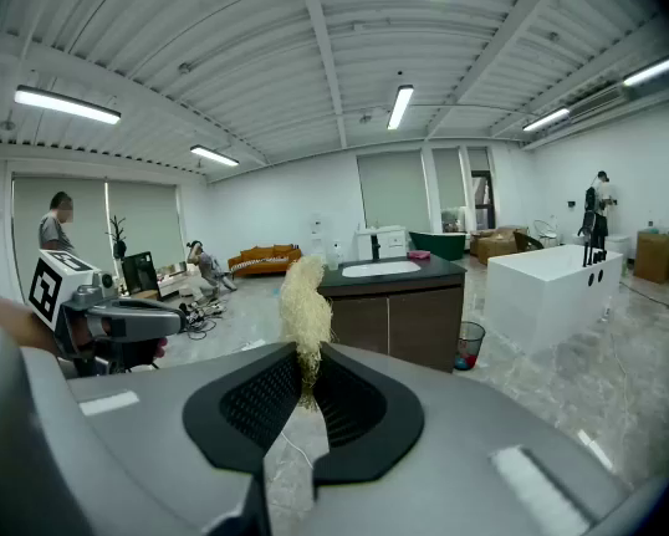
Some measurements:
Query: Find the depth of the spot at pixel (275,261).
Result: roughly 4.13 m
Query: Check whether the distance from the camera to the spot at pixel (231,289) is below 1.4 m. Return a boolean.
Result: false
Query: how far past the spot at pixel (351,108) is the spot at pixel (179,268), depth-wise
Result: roughly 1.16 m
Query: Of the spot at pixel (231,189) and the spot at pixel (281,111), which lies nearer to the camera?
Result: the spot at pixel (281,111)
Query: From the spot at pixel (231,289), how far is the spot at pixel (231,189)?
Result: roughly 2.77 m
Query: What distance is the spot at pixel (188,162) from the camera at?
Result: roughly 3.07 m
